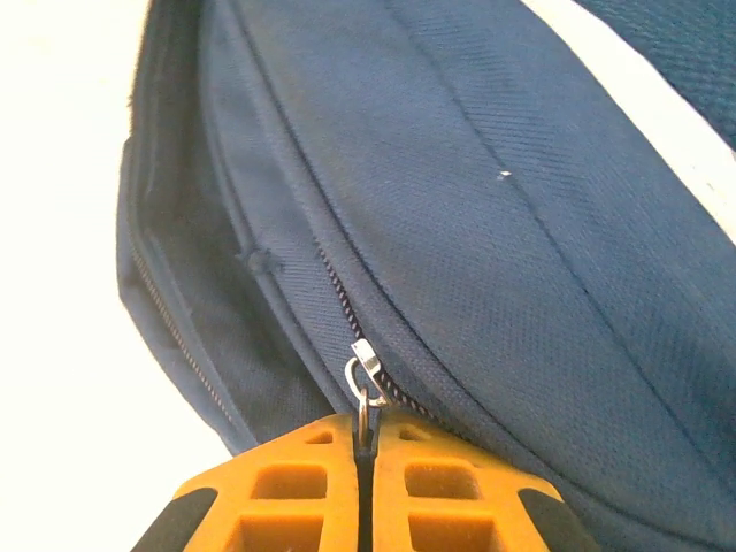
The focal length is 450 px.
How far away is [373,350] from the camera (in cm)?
8.8

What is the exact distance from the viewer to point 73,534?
0.236 meters

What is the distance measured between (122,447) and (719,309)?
25.6cm

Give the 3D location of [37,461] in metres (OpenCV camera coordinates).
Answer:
(-0.188, 0.108, 0.257)

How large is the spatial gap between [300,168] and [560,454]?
73mm

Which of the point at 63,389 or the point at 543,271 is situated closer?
the point at 543,271

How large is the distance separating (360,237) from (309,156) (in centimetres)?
2.2

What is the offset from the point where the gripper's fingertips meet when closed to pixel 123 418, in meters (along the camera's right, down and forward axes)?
(-0.127, 0.042, 0.141)

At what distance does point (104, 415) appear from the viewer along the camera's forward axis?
24.1 cm

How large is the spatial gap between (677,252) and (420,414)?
0.051 meters

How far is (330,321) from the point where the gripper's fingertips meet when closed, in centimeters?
2.5

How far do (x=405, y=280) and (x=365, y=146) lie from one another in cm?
2.8

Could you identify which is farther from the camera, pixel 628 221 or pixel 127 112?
pixel 127 112

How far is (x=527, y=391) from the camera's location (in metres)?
0.073

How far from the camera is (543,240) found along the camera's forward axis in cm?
7.6

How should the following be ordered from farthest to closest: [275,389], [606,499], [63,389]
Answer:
1. [63,389]
2. [275,389]
3. [606,499]

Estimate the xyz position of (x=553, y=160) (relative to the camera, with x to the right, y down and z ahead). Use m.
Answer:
(0.032, -0.019, 0.077)

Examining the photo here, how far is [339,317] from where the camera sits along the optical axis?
95 mm

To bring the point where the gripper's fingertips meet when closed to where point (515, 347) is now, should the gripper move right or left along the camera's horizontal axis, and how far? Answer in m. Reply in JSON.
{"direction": "right", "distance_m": 0.024}

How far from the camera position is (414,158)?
86 mm

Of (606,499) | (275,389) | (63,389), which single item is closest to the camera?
(606,499)

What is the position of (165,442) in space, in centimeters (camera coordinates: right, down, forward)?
(-9.8, 8.3, 22.1)

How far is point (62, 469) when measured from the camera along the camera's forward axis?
247mm

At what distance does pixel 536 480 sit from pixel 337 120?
7.5 cm

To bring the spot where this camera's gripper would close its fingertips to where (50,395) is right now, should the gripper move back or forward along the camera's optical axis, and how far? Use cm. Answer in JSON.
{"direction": "forward", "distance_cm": 16.8}

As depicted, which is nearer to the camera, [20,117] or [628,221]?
[628,221]

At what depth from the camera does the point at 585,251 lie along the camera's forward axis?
74mm
